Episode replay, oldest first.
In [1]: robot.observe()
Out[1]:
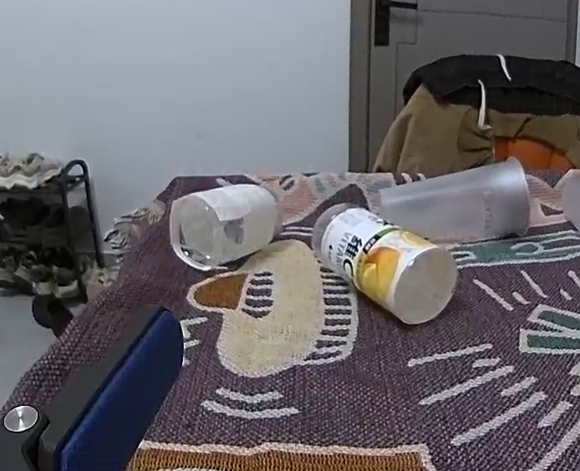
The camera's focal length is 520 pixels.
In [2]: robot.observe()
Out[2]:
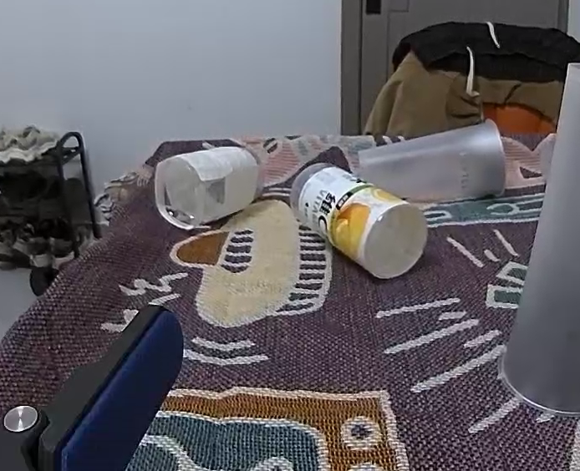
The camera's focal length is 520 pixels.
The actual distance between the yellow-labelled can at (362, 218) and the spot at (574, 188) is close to 19.0 cm.
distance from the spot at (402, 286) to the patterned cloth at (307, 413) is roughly 15.5 cm
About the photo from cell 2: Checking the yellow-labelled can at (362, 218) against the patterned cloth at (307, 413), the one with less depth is the patterned cloth.
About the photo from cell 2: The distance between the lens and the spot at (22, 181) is 180.9 cm.
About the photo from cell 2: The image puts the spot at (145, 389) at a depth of 9.8 cm.
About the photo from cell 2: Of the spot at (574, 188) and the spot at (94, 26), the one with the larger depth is the spot at (94, 26).
